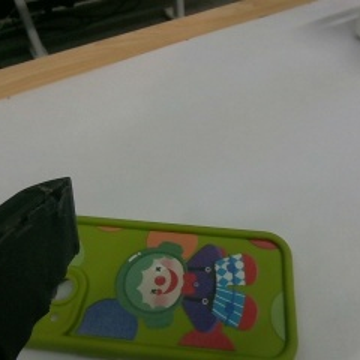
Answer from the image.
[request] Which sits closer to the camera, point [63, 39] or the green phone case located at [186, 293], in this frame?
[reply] Closer: the green phone case located at [186, 293]
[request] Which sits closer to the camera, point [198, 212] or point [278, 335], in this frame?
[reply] Closer: point [278, 335]
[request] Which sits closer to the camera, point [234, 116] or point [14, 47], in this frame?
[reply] Closer: point [234, 116]
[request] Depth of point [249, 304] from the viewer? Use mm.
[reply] Point [249, 304] sits about 167 millimetres away.
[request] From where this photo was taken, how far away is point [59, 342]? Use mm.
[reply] Maybe 162 millimetres.
